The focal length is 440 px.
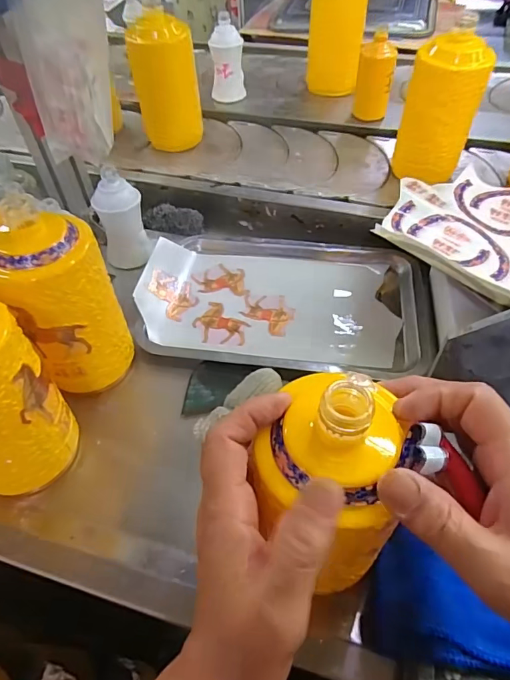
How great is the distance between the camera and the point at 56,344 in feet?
1.229

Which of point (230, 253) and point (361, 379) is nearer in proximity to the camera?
point (361, 379)

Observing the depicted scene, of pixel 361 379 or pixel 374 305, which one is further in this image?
pixel 374 305

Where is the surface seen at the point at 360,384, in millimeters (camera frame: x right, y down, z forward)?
(50, 21, 207)

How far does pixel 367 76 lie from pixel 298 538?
69.9 centimetres

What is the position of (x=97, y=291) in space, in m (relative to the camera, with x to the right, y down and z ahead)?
(-0.133, -0.040, 0.369)

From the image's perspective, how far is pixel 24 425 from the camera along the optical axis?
12.48 inches

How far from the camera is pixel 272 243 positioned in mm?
571

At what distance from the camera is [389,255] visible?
549mm

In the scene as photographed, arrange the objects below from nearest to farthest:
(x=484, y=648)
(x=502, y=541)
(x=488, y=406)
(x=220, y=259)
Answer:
(x=502, y=541), (x=488, y=406), (x=484, y=648), (x=220, y=259)

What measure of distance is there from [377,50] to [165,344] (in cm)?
53.8

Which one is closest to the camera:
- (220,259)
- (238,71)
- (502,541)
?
(502,541)

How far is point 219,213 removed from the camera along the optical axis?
616 millimetres

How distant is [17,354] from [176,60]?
0.489m

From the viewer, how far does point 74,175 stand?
1.785 ft

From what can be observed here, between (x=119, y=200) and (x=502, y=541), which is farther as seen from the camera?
(x=119, y=200)

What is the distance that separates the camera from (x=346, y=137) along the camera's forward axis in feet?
2.300

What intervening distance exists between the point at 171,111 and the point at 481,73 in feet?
1.325

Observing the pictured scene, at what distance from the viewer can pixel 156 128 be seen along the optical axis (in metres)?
0.661

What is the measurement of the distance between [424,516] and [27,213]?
33.0 centimetres

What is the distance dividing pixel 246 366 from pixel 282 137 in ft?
1.437

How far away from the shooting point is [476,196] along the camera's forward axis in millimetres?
551

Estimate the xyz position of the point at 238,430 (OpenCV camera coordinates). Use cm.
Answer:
(-0.8, 4.5, 21.9)
